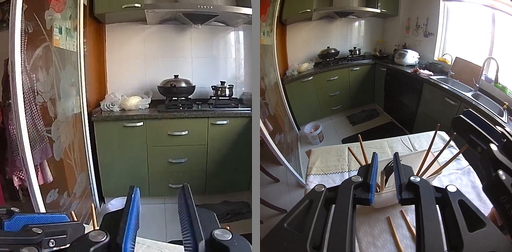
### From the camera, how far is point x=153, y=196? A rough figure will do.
Roughly 1.8 m

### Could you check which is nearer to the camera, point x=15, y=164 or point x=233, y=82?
Point x=15, y=164

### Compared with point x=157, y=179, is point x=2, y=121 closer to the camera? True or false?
True

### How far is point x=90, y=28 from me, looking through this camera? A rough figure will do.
Roughly 1.7 m

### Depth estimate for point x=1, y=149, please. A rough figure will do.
Roughly 1.2 m

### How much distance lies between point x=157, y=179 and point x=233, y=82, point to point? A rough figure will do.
Roughly 1.2 m

